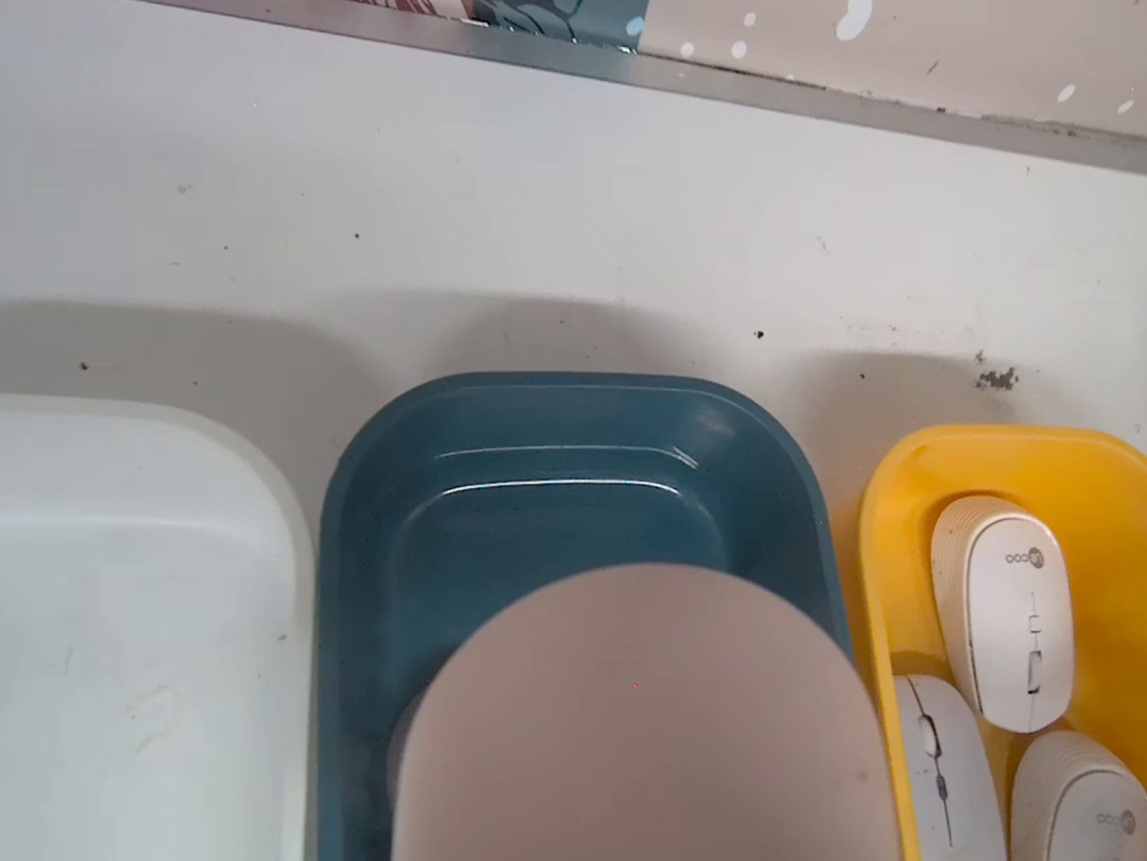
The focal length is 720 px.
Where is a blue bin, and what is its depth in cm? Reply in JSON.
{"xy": [515, 481], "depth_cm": 28.3}
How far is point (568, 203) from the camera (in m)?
0.335
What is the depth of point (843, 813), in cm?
7.5
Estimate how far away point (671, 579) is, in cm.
7.9
